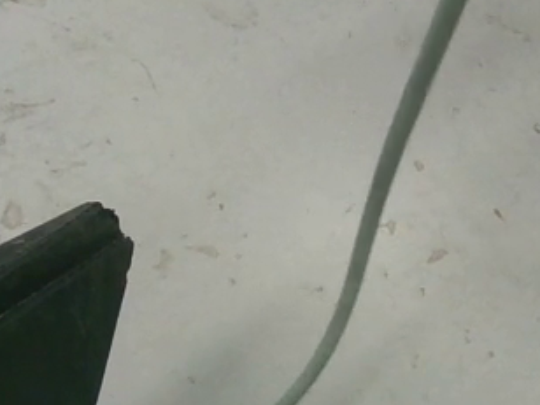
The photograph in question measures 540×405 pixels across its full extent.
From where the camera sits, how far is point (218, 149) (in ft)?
1.05

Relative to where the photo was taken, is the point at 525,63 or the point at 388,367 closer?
the point at 388,367

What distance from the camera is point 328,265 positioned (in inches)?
12.05

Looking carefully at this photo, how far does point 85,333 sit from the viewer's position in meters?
0.14

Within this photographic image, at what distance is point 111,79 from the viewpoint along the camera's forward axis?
323mm

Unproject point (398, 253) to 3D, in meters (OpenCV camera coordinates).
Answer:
(0.055, 0.021, 0.316)

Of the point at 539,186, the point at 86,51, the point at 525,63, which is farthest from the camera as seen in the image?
the point at 525,63

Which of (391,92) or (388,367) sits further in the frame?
(391,92)

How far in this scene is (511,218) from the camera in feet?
1.11

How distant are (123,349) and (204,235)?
0.05 metres

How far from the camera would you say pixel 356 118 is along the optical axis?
1.135ft

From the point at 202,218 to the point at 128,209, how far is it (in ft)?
0.09

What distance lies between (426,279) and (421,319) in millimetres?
18

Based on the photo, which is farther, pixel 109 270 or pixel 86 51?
pixel 86 51

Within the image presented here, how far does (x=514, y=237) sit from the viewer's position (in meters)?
0.34

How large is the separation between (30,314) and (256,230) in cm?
19.3

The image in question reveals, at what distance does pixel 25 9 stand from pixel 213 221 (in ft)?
0.41

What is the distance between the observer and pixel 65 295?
0.415ft

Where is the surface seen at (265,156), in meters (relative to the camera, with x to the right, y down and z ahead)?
(-0.001, -0.020, 0.324)

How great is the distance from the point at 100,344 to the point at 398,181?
214mm

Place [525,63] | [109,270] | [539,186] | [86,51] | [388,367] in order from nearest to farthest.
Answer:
[109,270], [388,367], [86,51], [539,186], [525,63]

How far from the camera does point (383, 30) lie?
37.9cm

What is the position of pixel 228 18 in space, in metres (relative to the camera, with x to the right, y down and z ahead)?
(-0.018, -0.087, 0.356)
